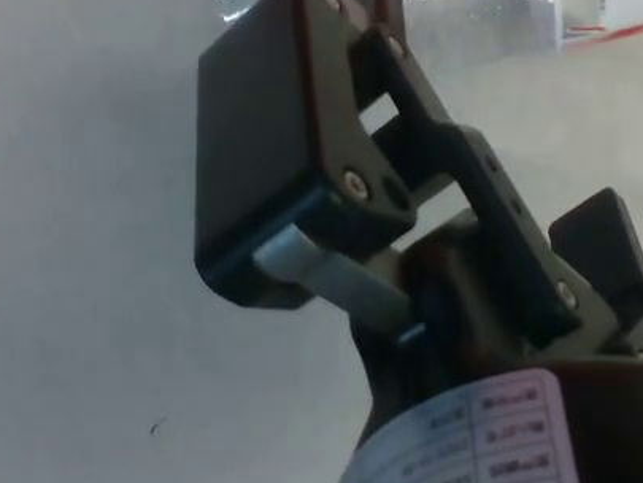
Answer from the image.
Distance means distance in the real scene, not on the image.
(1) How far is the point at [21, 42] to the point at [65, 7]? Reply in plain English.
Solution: The distance separating the point at [21, 42] and the point at [65, 7] is roughly 2.4 cm.
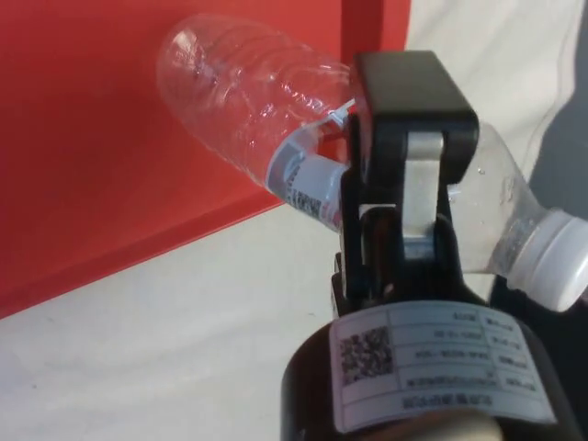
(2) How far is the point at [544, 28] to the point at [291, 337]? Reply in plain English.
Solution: The distance separating the point at [544, 28] and the point at [291, 337] is roughly 37.3 cm.
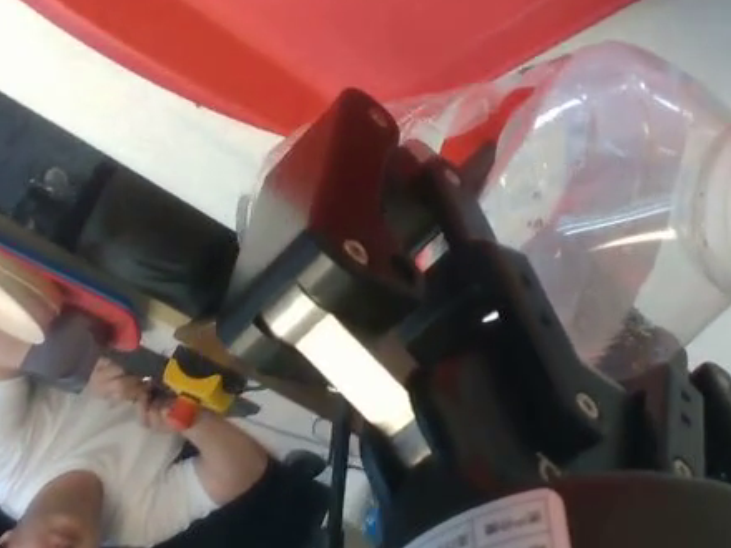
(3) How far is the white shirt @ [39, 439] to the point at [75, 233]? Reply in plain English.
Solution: The distance separating the white shirt @ [39, 439] and the point at [75, 233] is roughly 37.9 cm.
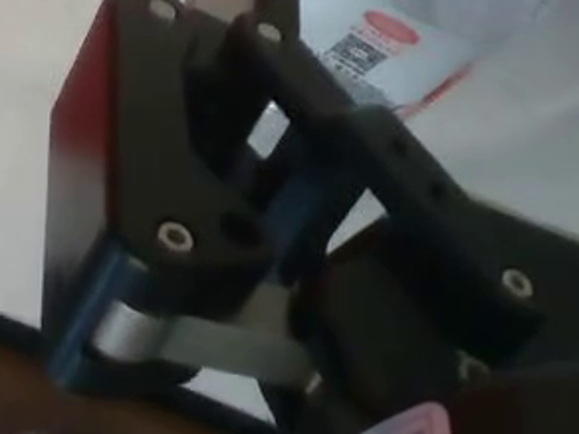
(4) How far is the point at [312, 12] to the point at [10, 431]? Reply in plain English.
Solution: The distance separating the point at [312, 12] and the point at [10, 431] is roughly 82.9 cm.
